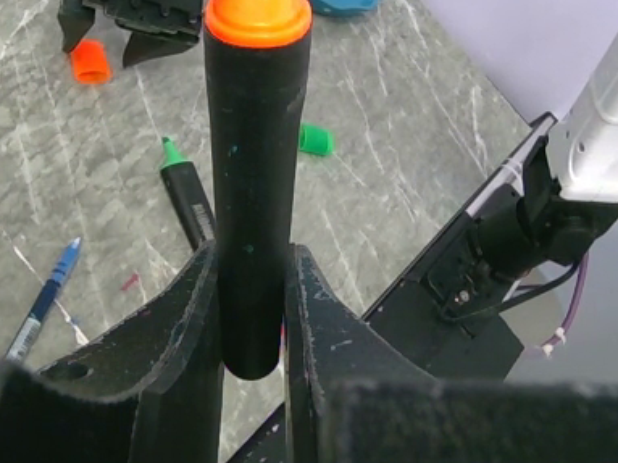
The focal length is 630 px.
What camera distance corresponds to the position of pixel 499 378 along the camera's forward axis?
1.849 feet

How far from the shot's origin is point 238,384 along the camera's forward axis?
1.433ft

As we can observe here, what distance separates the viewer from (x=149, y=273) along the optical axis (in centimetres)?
43.5

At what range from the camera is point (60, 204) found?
42.1 centimetres

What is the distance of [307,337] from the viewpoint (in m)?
0.090

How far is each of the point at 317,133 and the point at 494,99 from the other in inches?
12.50

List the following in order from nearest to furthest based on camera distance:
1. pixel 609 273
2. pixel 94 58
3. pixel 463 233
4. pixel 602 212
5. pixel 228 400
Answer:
pixel 228 400, pixel 94 58, pixel 602 212, pixel 463 233, pixel 609 273

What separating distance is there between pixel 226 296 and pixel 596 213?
1.487ft

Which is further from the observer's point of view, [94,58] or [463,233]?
[463,233]

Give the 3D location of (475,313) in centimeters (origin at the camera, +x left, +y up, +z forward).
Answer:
(-14.6, -7.2, 57.1)

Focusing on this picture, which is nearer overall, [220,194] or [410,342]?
[220,194]

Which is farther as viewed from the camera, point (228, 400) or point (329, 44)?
point (329, 44)

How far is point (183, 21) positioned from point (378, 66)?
315 millimetres

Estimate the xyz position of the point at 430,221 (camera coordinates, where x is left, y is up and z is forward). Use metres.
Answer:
(-0.116, 0.010, 0.613)

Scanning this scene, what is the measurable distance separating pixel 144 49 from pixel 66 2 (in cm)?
7.8

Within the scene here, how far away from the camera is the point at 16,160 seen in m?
0.417

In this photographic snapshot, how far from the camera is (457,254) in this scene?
0.595m

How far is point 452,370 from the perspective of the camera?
53.9cm

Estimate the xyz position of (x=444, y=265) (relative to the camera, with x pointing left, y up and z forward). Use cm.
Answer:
(-12.2, -3.0, 58.0)

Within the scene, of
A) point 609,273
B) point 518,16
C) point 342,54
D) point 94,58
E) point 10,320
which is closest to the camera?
point 10,320

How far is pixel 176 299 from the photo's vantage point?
0.106 meters

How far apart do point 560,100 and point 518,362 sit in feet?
1.265
